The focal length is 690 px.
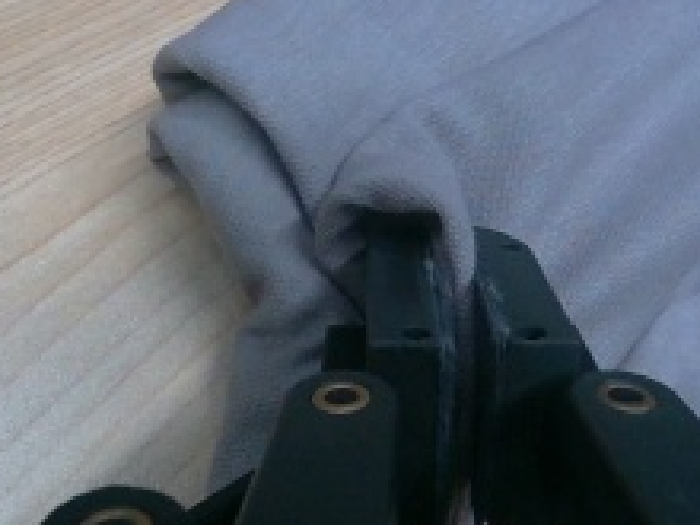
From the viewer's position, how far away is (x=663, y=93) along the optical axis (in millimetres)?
133

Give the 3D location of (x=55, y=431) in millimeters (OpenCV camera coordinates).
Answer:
(-46, 26, 109)

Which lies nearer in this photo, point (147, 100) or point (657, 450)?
point (657, 450)

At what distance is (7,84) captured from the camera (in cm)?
13.7

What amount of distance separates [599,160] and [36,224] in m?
0.100

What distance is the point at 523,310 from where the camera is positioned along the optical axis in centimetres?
8.1

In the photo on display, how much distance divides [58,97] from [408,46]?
69 mm

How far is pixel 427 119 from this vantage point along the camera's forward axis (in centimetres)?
11.2

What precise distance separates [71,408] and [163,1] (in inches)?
3.55

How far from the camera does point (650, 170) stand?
0.121 m

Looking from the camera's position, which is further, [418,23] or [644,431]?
[418,23]

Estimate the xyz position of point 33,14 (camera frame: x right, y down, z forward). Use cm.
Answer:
(-6.6, -5.2, 14.6)

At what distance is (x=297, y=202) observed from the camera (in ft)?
0.333

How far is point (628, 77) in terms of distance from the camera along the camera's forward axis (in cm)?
13.3

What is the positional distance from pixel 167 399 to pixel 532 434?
2.45 inches

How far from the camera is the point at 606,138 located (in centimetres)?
12.1

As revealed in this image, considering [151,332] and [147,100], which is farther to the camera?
[147,100]

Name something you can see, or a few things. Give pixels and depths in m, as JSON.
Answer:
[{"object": "fabric", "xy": [453, 227], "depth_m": 0.096}, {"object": "grey cloth", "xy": [532, 90], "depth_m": 0.123}]
